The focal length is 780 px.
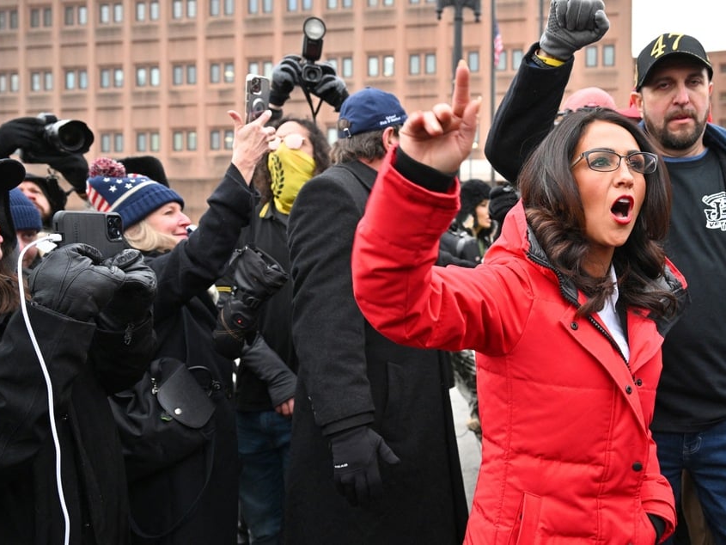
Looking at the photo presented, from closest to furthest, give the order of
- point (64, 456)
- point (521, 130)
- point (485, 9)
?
1. point (64, 456)
2. point (521, 130)
3. point (485, 9)

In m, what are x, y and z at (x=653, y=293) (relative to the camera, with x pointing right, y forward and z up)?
(0.83, 2.24, -0.06)

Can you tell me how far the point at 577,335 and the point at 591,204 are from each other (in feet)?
1.24

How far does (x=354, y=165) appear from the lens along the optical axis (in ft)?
10.1

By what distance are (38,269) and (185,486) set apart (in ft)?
4.13

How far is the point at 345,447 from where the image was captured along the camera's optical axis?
2.54 metres

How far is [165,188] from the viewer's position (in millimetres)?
3781

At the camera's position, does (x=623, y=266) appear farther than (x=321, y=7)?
No

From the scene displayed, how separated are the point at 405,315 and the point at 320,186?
1.23 metres

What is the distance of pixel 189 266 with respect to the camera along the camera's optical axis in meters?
3.19

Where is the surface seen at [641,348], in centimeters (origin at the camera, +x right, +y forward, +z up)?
(75, 212, -21)

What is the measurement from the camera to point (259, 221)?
4.15 meters

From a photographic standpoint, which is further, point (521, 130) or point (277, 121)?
point (277, 121)

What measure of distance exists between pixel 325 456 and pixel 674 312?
131 centimetres

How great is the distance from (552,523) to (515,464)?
6.5 inches

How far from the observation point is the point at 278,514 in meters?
3.97

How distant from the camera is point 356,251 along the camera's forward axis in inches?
65.7

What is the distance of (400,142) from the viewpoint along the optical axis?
1.59m

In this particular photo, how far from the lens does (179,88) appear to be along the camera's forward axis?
162ft

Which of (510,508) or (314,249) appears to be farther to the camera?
(314,249)

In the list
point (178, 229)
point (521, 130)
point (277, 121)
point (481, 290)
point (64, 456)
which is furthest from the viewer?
point (277, 121)

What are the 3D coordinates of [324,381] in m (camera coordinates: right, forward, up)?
(-0.13, 2.62, -0.36)

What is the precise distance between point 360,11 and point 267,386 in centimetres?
4571
